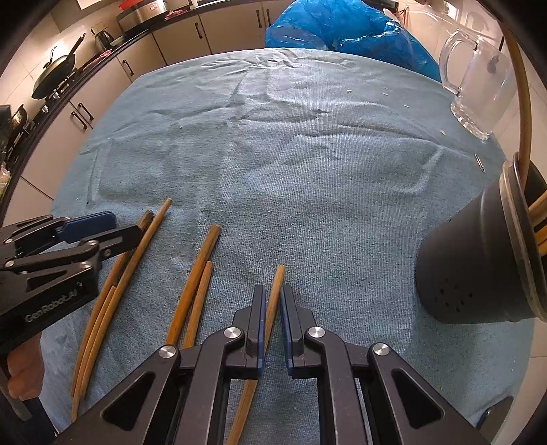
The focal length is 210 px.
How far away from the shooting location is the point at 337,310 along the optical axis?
0.119 meters

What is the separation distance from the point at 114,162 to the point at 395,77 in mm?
404

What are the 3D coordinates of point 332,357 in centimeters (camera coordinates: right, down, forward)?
(2.2, 4.3, 6.3)

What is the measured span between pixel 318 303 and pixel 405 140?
17.4cm

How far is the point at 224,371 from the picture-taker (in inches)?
2.38

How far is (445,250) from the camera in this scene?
88 millimetres

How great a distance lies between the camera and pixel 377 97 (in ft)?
0.598

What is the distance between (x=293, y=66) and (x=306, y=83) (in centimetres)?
5.3

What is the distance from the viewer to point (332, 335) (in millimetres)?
75

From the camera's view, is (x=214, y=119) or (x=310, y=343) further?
(x=214, y=119)

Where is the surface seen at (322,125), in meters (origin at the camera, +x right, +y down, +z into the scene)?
(0.049, -0.103, 0.170)

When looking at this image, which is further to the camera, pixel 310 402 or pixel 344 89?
pixel 344 89

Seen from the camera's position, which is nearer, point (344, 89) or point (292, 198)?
point (292, 198)

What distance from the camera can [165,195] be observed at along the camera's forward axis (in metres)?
0.161

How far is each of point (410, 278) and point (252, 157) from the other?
0.500 feet

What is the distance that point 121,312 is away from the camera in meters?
0.131

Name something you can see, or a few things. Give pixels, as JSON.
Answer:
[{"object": "dark holder", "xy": [479, 259]}, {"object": "clear glass mug", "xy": [479, 89]}, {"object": "blue plastic bag", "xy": [342, 30]}]

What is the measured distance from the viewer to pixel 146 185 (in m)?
0.168
